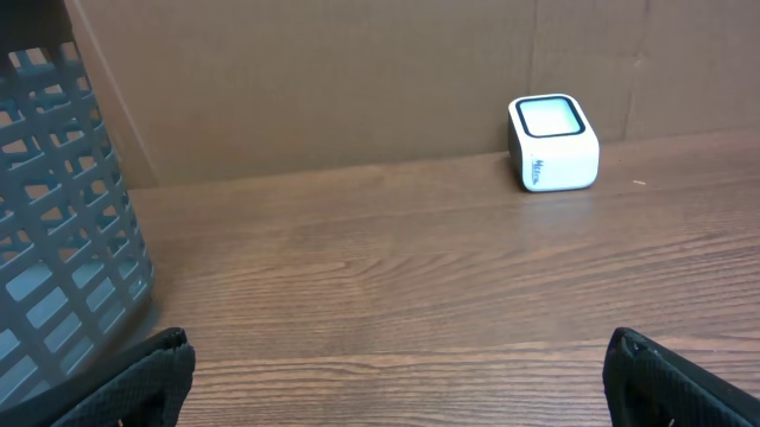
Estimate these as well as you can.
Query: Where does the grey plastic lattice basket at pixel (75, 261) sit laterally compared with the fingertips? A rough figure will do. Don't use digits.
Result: Twenty-two centimetres to the left
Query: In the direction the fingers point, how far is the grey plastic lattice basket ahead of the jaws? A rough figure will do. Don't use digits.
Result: Sixteen centimetres
